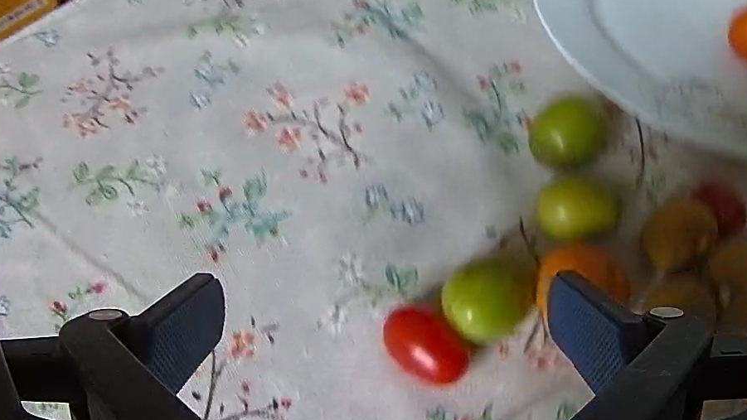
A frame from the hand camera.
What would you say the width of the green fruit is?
roughly 2.8 centimeters
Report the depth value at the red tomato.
roughly 18.3 centimeters
